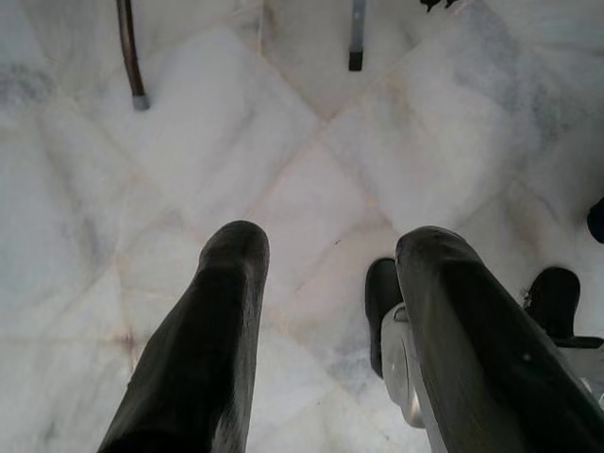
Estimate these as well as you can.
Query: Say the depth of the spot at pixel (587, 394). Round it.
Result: approximately 6cm
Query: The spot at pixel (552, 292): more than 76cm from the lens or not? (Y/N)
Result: N
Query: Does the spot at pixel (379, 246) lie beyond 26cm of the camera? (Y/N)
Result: Y
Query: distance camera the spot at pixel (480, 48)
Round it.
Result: approximately 63cm
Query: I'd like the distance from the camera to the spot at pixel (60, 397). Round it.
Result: approximately 66cm
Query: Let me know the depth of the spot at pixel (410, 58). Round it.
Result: approximately 63cm
